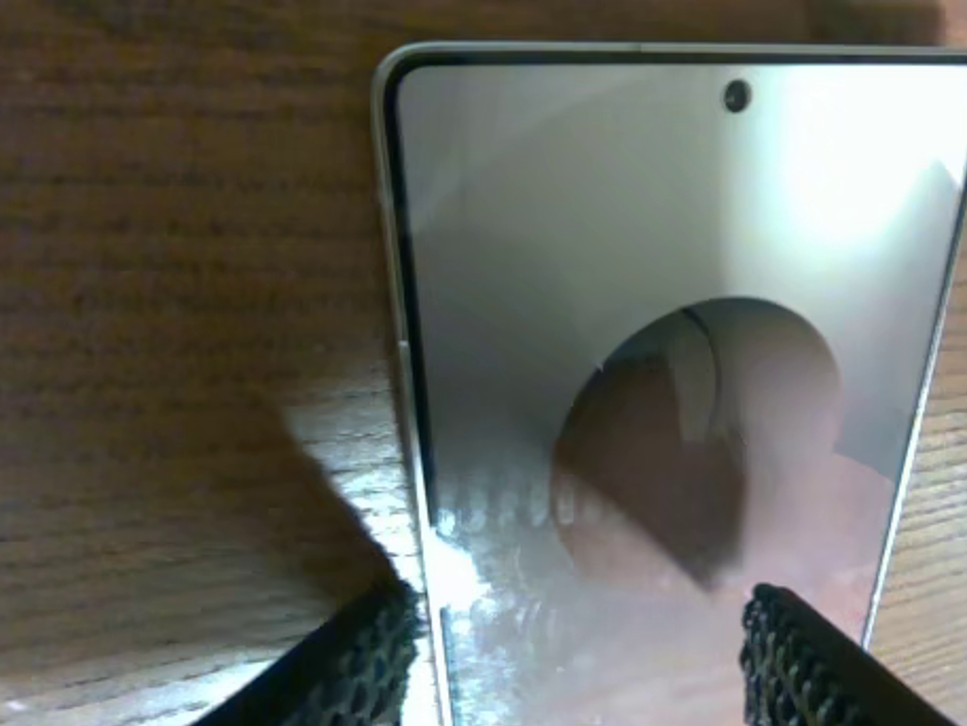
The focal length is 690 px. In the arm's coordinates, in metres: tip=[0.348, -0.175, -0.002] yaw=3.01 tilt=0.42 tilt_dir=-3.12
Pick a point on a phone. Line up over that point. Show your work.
Phone: at (673, 208)
Where the gripper would land: (562, 609)
Error right in the picture ≈ 0.012 m
Error up in the picture ≈ 0.056 m
Picture right, in the arm's axes = (cos(yaw), sin(yaw)) = (cos(3.01), sin(3.01)) = (-0.991, 0.131)
Picture up, in the arm's axes = (-sin(yaw), cos(yaw)) = (-0.131, -0.991)
Move = error right * picture right + error up * picture up = 0.012 * (-0.991, 0.131) + 0.056 * (-0.131, -0.991) = (-0.019, -0.054) m
New position = tip + move = (0.348, -0.175) + (-0.019, -0.054) = (0.329, -0.229) m
Length of the move = sqrt((-0.019)^2 + (-0.054)^2) = 0.057 m
Lined up before the move (within 0.02 m)? 0.057 >= 0.02, so no
